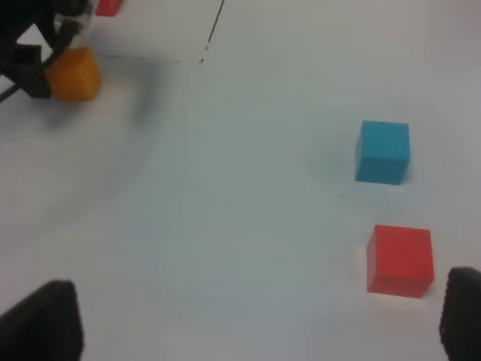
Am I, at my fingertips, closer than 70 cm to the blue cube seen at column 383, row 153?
yes
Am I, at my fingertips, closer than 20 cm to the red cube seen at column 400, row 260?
no
